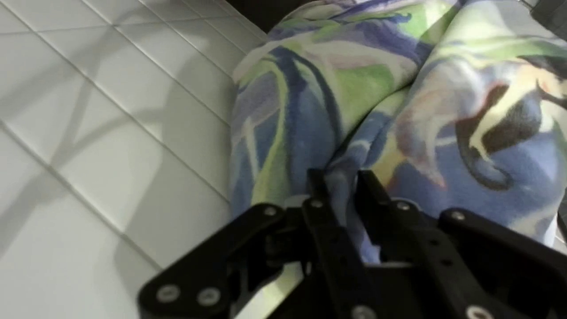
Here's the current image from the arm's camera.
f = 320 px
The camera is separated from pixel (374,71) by 7.7 inches.
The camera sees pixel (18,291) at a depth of 6.0 inches.
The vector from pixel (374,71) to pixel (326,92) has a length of 1.3 inches.
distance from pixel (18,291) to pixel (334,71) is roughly 7.8 inches
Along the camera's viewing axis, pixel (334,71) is 7.7 inches out.
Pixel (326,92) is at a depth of 7.4 inches.
